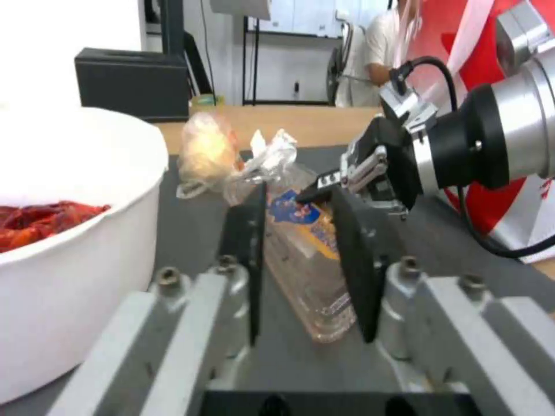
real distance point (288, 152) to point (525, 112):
30.0 centimetres.
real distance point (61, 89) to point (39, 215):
46.1 centimetres.
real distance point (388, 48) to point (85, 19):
197.0 centimetres.
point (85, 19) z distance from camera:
59.3 centimetres.
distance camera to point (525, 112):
19.6 centimetres.
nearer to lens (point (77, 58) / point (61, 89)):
Point (77, 58).
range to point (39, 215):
28.5 centimetres.
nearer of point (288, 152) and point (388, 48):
Point (288, 152).
